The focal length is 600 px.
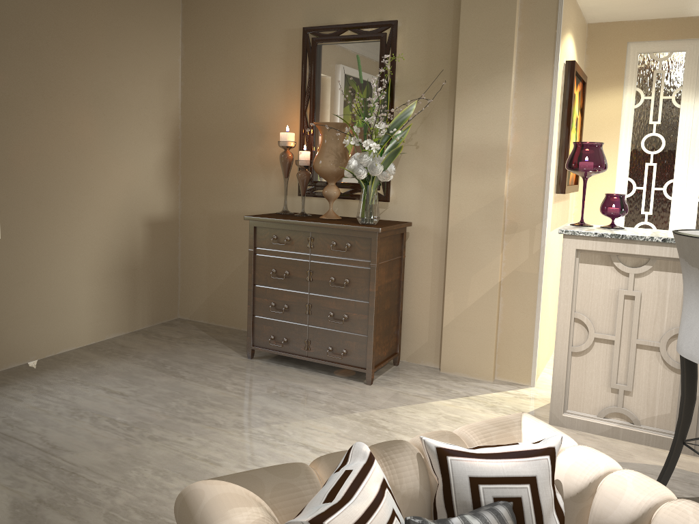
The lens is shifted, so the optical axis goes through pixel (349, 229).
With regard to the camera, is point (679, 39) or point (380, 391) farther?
point (679, 39)

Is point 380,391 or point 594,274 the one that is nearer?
point 594,274

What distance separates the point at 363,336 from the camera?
3073 mm

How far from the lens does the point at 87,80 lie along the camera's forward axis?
11.1ft

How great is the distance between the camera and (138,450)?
2300mm

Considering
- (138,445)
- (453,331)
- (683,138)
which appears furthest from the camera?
(683,138)

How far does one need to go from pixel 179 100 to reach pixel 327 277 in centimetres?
177

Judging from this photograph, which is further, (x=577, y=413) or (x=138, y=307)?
(x=138, y=307)

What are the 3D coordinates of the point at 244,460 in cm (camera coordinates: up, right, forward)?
(-86, -39, 226)

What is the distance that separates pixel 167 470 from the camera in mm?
2163

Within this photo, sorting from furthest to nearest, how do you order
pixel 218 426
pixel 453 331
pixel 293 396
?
pixel 453 331 → pixel 293 396 → pixel 218 426

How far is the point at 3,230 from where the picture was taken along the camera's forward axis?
9.93 feet

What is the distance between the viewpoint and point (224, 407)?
2.73 m

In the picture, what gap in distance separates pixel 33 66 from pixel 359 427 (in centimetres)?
242

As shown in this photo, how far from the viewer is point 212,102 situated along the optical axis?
155 inches

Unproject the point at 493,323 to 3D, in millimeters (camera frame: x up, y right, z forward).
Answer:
(-491, 752, 3149)

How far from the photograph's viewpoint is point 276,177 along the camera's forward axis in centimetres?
376

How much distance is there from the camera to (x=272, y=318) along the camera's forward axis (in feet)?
10.9

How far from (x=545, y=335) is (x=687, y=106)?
5.48ft

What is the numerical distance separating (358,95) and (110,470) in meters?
2.10

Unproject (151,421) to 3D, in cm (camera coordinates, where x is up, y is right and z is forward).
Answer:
(-81, -84, 256)

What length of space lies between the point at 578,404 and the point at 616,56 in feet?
7.54

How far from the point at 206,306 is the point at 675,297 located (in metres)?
2.84
